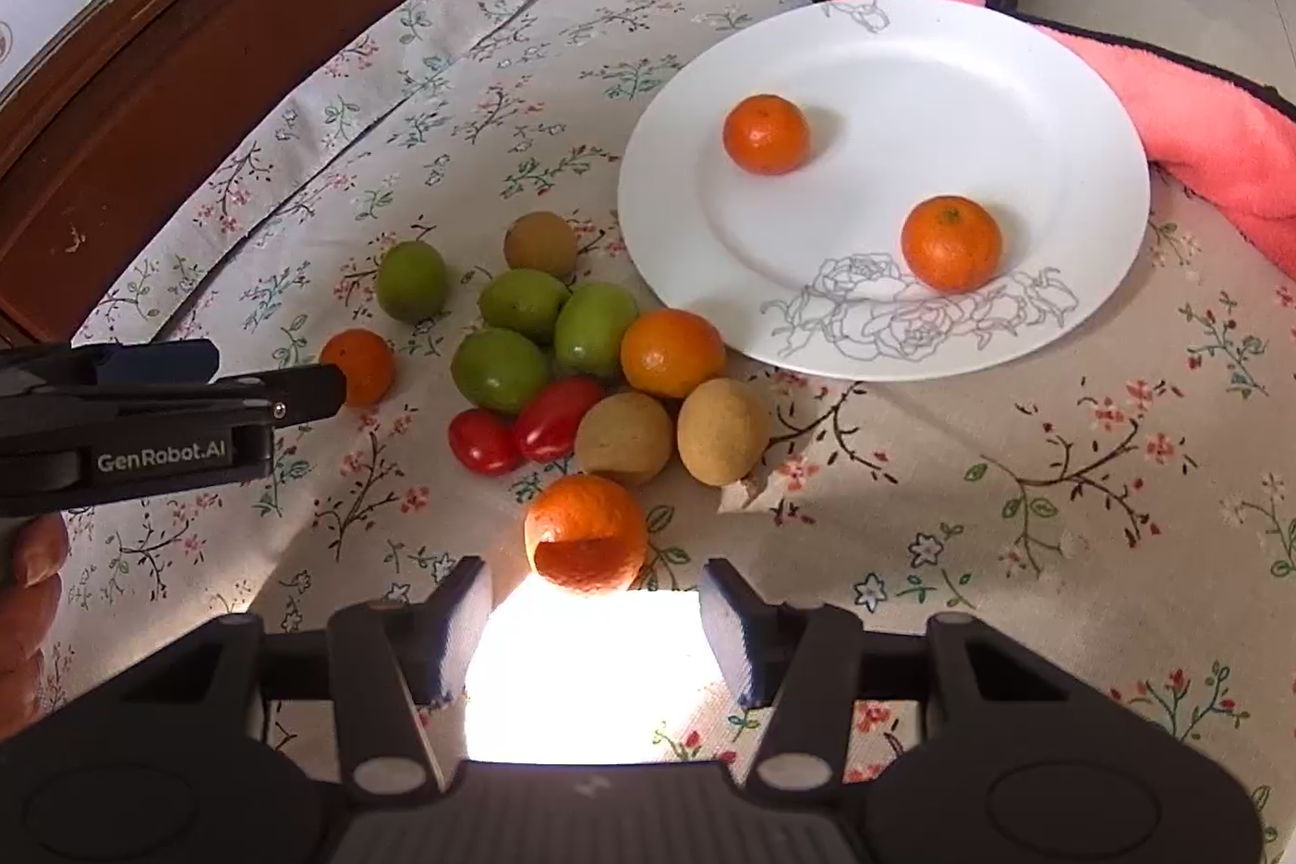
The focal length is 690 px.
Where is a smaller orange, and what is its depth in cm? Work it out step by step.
Position in the image: (367, 359)
Opposite edges: (341, 331), (382, 398)
Apparent size = √((382 − 341)² + (398 − 331)²) = 79 px
Actual size ≈ 3.0 cm
Depth = focal length × actual size ÷ apparent size = 690 × 3.0 ÷ 79 = 26.2 cm
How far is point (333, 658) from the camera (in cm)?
7.7
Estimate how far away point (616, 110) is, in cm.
32.0
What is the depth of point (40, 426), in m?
0.12
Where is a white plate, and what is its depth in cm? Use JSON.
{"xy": [921, 96], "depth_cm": 23.9}
